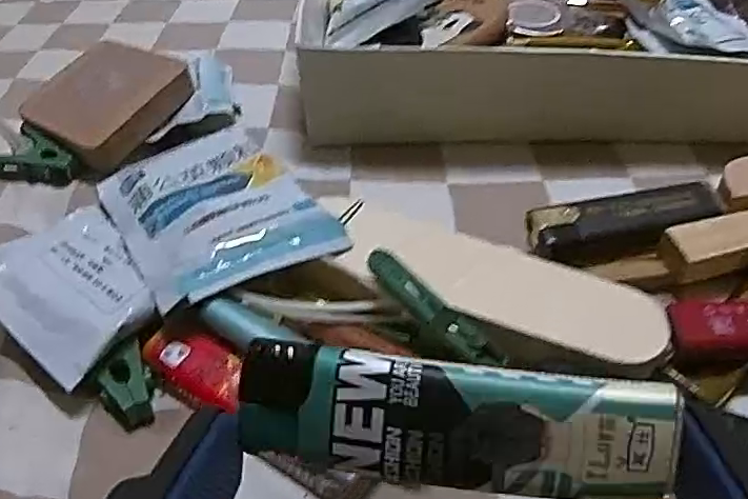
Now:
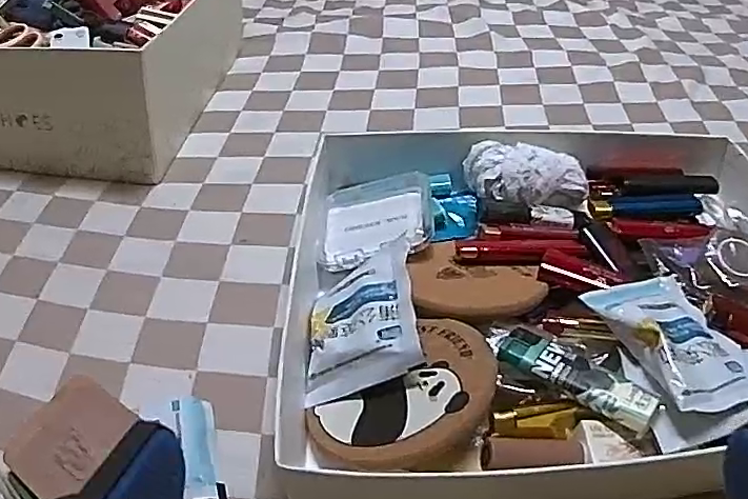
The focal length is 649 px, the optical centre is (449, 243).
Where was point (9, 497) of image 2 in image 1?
[17, 144]
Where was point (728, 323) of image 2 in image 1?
[727, 11]
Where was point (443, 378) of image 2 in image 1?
[458, 17]
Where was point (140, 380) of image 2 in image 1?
hidden
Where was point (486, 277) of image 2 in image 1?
out of view
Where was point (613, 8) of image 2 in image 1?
out of view
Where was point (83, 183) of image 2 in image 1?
out of view
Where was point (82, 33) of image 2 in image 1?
out of view
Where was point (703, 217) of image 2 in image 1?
out of view
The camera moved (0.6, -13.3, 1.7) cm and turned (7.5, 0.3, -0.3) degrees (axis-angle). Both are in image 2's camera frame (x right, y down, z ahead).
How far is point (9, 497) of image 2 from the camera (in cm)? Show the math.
Same point in image 1: (17, 144)
Lens distortion: too large to triangulate
Depth ≈ 23.5 cm
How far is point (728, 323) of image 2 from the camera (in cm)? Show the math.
Same point in image 1: (727, 11)
Lens distortion: too large to triangulate
Depth ≈ 33.4 cm
